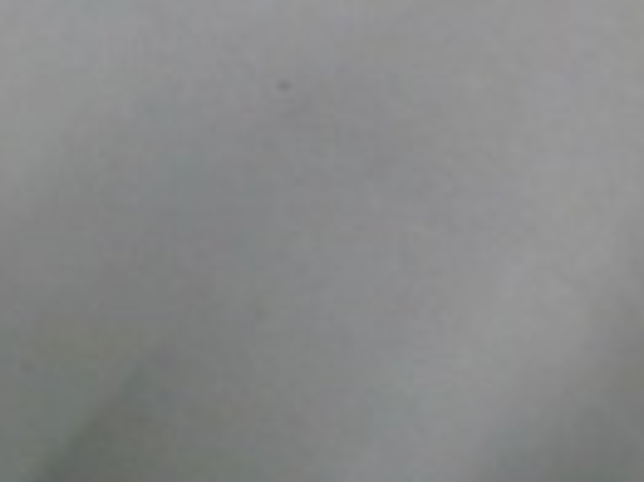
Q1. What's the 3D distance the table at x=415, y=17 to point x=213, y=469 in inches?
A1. 2.9 inches.

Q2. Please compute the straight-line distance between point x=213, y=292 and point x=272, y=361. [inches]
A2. 0.5 inches.

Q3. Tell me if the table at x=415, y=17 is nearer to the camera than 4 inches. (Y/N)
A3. N.

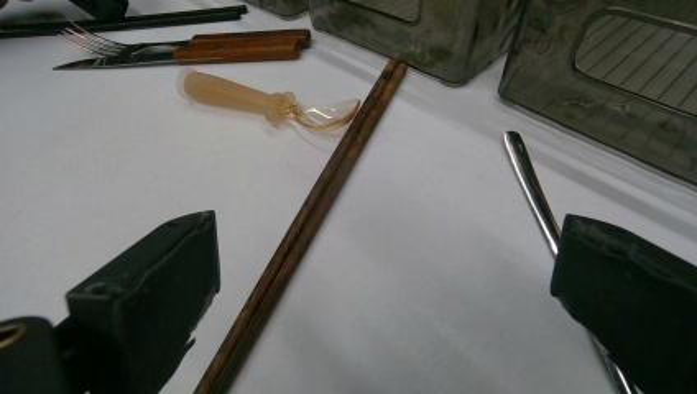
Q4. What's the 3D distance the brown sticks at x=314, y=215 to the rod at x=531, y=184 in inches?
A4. 4.1 inches.

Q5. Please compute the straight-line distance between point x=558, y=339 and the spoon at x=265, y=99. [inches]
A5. 7.5 inches.

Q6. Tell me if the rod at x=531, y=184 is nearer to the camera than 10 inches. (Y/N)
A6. Y.

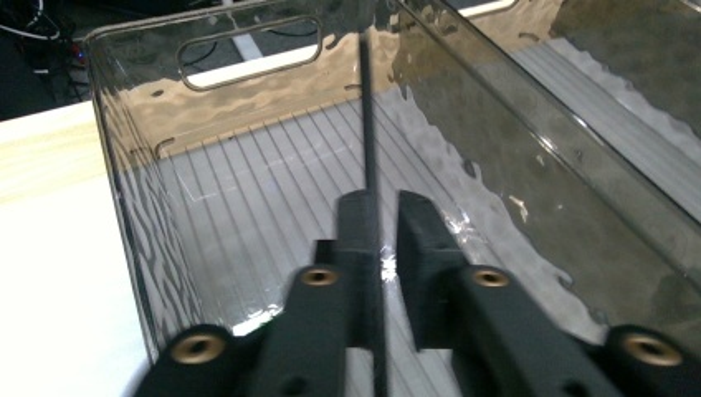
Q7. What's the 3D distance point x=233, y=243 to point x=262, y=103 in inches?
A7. 3.8 inches.

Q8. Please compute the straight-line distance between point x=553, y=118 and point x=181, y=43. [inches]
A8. 7.3 inches.

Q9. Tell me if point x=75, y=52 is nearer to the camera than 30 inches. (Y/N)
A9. N.

